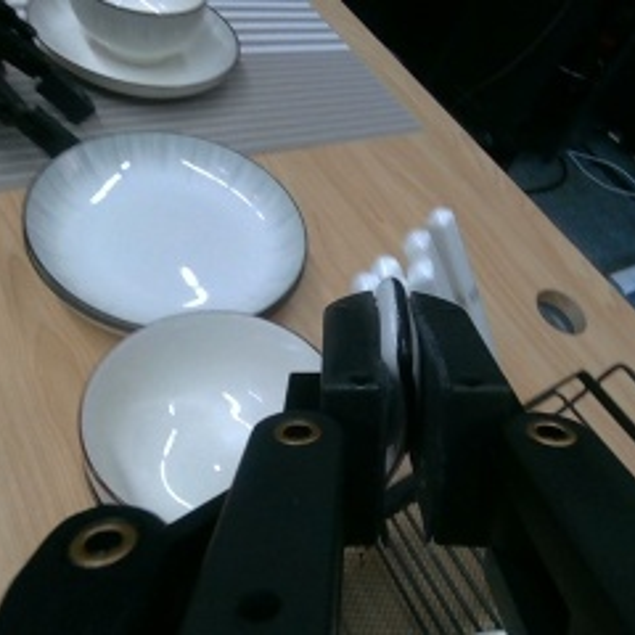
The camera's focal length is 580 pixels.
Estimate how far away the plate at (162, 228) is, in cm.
37.8
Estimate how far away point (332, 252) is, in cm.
45.7
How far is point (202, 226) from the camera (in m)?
0.416
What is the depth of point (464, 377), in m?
0.078
